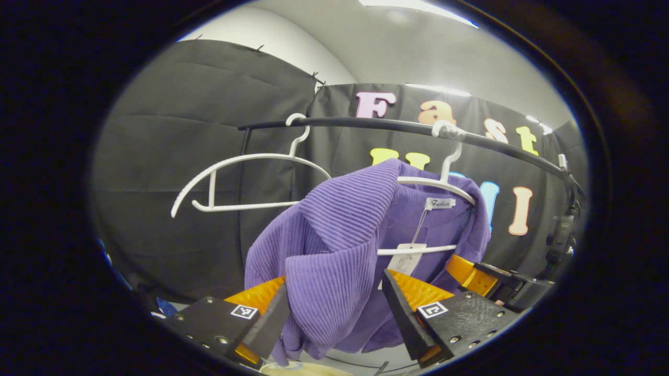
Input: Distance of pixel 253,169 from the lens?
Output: The distance between the lens and pixel 253,169 is 875 mm.
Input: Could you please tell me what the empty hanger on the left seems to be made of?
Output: White plastic
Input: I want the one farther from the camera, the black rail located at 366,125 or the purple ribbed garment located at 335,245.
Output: Seen from the camera, of the black rail located at 366,125 and the purple ribbed garment located at 335,245 the further one is the black rail.
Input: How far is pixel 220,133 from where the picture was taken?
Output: Pixel 220,133 appears at a camera distance of 666 mm.
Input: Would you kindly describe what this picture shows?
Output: A gripper with black and orange jaws is in front of a purple ribbed garment on a white hanger, with an empty white hanger beside it on a black rail and colorful letters on a dark backdrop behind.
